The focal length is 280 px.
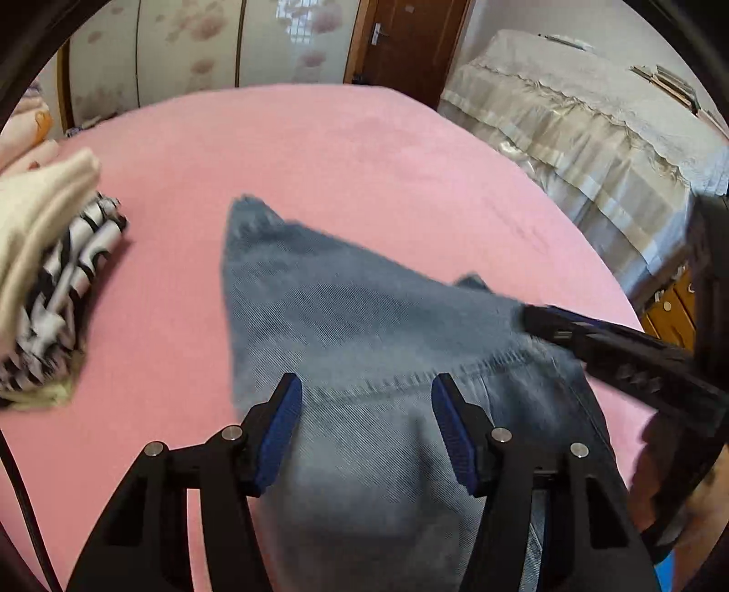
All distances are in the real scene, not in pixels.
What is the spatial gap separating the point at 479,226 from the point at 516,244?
6.9 centimetres

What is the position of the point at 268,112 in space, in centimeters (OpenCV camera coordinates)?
(-26.7, -55.6, 61.6)

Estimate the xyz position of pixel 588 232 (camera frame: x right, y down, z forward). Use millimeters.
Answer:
(821, -279, 744)

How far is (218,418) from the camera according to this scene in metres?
0.187

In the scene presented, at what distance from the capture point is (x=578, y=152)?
676 mm

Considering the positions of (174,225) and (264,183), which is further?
(264,183)

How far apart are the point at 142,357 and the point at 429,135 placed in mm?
758

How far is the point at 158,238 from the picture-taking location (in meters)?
0.292

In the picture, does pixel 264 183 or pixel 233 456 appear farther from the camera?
pixel 264 183

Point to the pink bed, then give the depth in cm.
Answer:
(318, 150), 47.6 cm

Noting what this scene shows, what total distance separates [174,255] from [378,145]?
45.5 centimetres

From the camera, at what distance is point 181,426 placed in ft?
0.576

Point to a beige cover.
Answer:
(592, 136)

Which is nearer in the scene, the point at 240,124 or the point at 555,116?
the point at 240,124

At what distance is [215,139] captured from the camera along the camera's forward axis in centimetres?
48.6

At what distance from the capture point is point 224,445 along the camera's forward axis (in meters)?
0.067

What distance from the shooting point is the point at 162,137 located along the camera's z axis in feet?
1.649

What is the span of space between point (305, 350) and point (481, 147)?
30.76 inches

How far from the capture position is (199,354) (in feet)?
0.707
